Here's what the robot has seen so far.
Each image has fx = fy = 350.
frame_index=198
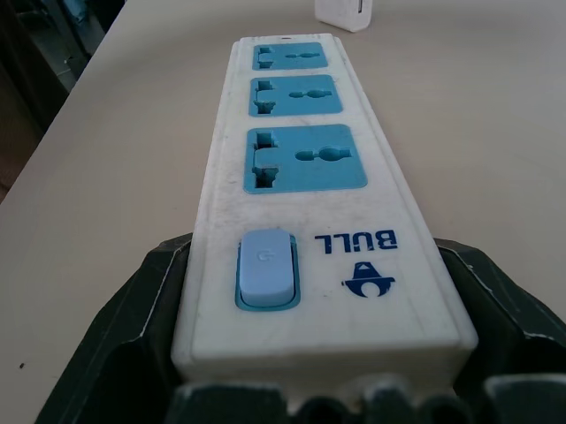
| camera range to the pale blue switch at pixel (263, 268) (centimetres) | 6.9 |
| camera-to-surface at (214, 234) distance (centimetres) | 8.0 |
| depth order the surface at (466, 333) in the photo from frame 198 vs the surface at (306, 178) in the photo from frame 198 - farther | surface at (306, 178) in the photo from frame 198 |
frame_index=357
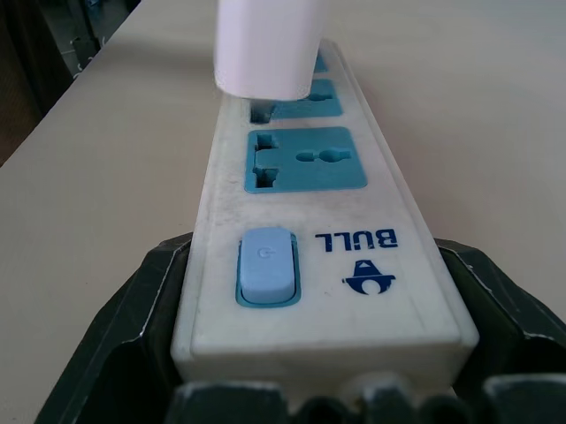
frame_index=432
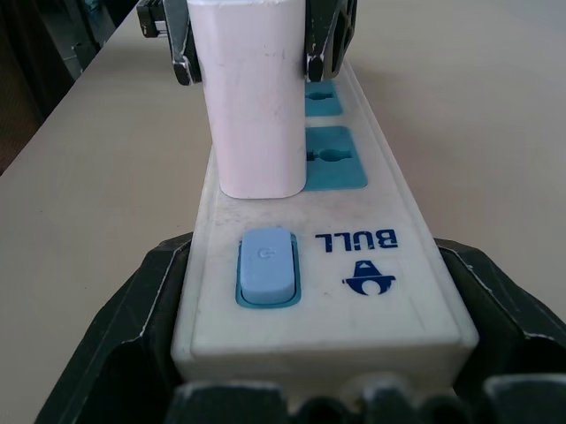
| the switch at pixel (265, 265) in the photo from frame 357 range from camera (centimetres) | 6.9 |
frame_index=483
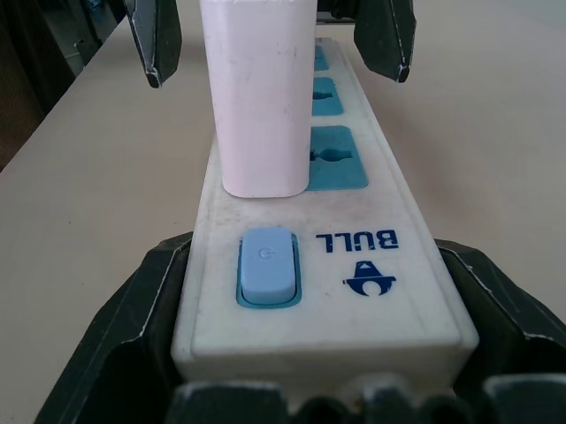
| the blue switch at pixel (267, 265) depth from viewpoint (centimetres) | 7.0 |
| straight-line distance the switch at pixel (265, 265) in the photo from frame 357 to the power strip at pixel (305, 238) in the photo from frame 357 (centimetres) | 1.3 |
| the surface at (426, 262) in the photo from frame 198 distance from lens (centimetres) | 7.2 |
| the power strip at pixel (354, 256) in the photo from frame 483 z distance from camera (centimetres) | 7.7 |
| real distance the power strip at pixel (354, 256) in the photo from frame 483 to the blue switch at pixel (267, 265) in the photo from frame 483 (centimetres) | 2.0 |
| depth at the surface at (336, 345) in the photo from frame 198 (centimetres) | 6.1 |
